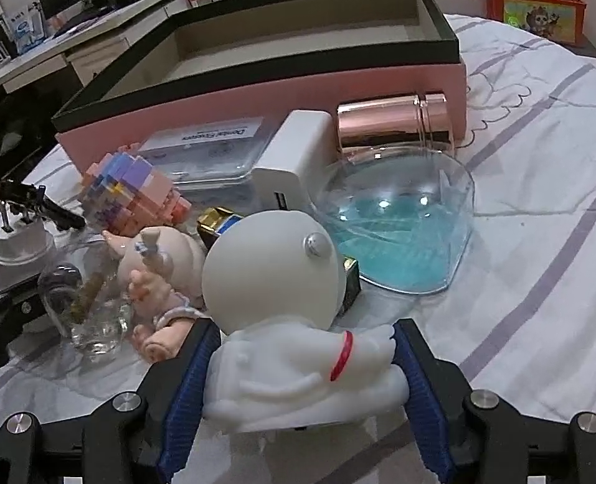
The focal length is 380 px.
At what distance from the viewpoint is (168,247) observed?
0.14 meters

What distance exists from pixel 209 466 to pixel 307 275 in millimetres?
77

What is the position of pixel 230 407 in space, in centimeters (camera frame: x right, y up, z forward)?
(-1.6, -4.0, 8.5)

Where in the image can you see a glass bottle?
(86,302)

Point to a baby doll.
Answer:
(152, 266)

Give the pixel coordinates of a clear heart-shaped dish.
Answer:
[397, 227]

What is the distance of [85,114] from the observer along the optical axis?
22.9cm

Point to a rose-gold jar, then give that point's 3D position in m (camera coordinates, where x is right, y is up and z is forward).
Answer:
(390, 121), at (0.041, 0.053, 0.162)

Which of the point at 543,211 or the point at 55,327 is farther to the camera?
the point at 55,327

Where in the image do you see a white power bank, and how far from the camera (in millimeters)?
[291, 160], 161 millimeters

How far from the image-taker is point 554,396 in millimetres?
98

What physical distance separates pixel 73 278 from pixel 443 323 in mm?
152

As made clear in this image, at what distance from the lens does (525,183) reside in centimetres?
16.3

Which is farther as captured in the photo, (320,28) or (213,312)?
(320,28)

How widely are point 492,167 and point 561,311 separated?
0.09 meters

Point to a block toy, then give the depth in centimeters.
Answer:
(134, 191), 15.6 centimeters

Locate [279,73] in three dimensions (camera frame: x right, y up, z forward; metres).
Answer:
(-0.010, 0.089, 0.191)

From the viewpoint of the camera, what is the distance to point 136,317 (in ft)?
0.50

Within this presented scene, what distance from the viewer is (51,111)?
159.2 cm

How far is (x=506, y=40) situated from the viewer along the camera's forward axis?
0.27 m

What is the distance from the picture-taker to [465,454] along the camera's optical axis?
6.3cm

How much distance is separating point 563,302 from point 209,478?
14.2 centimetres

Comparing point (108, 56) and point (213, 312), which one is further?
point (108, 56)
